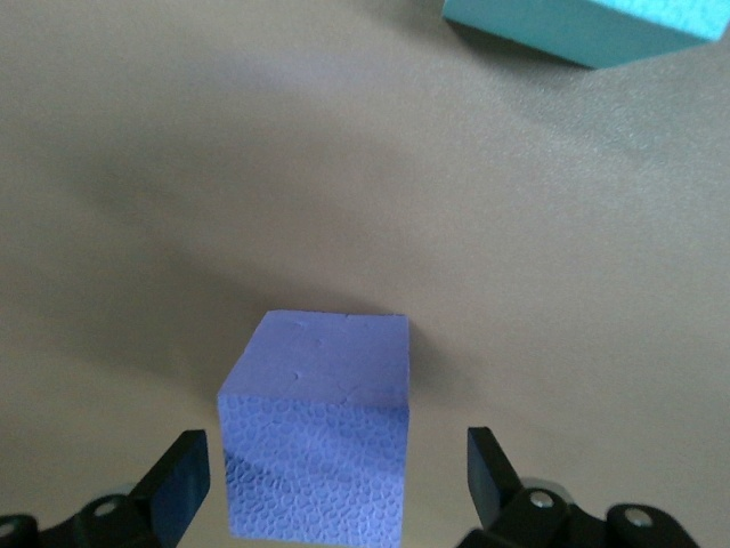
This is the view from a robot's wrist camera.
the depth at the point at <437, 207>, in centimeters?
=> ~16.8 centimetres.
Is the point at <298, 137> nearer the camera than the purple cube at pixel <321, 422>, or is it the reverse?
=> The purple cube at pixel <321, 422>.
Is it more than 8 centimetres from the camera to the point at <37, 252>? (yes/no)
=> Yes.
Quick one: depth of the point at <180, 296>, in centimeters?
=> ~18.6 centimetres.
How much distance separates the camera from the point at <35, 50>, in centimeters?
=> ~15.8 centimetres.
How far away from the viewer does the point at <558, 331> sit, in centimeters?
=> ~18.2 centimetres.
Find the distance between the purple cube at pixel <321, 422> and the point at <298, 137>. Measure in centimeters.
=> ~10.1 centimetres.
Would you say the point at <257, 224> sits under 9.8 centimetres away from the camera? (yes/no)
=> No.
